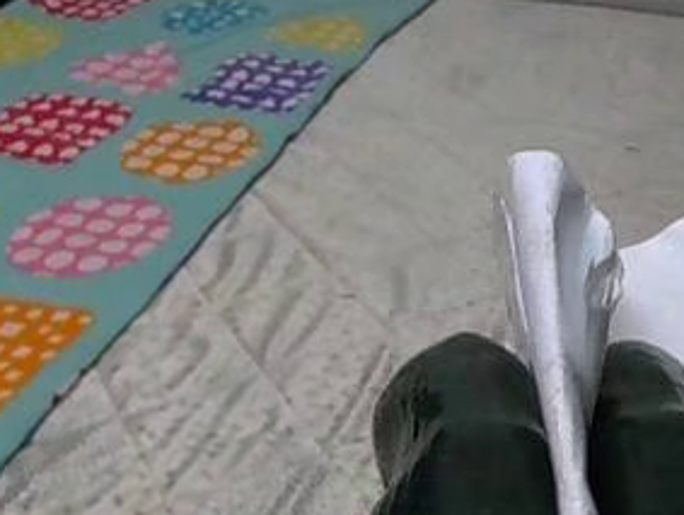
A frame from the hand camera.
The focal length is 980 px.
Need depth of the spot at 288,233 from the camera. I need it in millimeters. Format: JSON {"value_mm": 819}
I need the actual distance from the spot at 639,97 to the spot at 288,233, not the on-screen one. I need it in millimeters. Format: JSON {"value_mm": 442}
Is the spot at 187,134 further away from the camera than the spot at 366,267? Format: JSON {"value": true}
